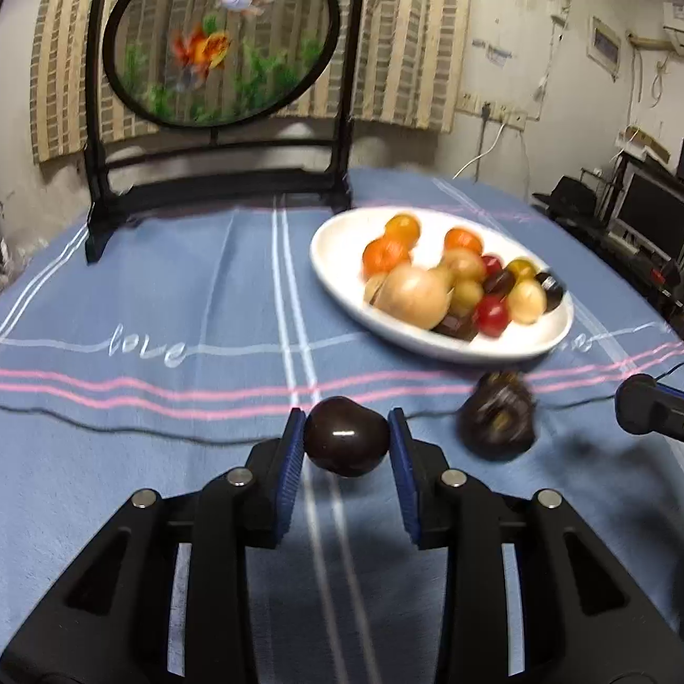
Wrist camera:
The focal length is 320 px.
**A time-of-flight sensor at the camera times light round trips. Which gives the shorter round trip: the dark ridged fruit at pixel (x=497, y=423) or the dark glossy round fruit at pixel (x=346, y=445)?
1) the dark glossy round fruit
2) the dark ridged fruit**
1)

**From the camera's view, can you rule out the dark glossy round fruit at pixel (x=346, y=445) being to the right of the dark ridged fruit at pixel (x=497, y=423)?
1) no
2) yes**
2)

**If the dark glossy round fruit at pixel (x=346, y=445) were nudged slightly to the right from the camera's view, would the dark glossy round fruit at pixel (x=346, y=445) and the dark ridged fruit at pixel (x=497, y=423) end up further apart or closer together?
1) closer together
2) further apart**
1)

